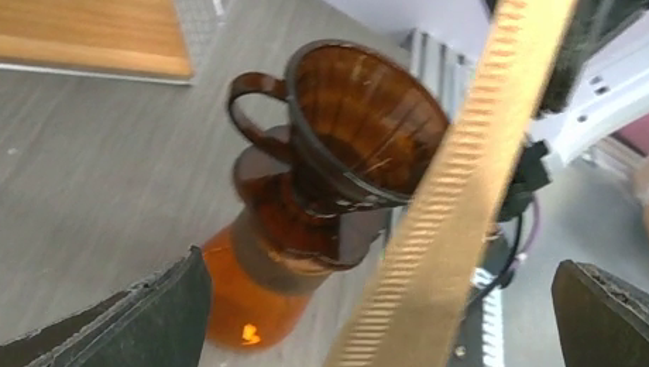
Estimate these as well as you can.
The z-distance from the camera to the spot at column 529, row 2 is 0.10m.
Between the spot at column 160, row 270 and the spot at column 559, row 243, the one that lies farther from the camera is the spot at column 559, row 243.
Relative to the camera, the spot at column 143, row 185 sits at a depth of 0.48m.
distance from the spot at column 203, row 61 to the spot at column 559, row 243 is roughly 0.44m
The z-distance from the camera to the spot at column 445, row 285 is 0.11m.
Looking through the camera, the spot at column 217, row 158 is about 0.52m away.
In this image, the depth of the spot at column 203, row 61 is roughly 0.54m.
